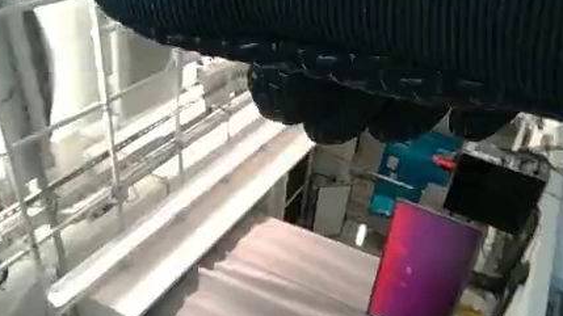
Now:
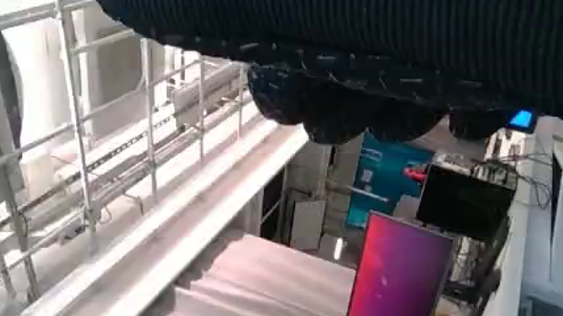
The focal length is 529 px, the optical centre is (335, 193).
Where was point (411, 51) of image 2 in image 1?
on the gripper
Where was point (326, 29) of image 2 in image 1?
on the gripper
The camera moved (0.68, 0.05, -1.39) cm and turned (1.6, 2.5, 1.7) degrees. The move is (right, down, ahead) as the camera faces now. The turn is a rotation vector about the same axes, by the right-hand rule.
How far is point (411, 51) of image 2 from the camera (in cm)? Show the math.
In image 1: it moves with the camera, so can't triangulate
Depth by eye ~ 6.8 cm
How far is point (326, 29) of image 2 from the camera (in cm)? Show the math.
In image 1: it moves with the camera, so can't triangulate
Depth by eye ~ 7.1 cm
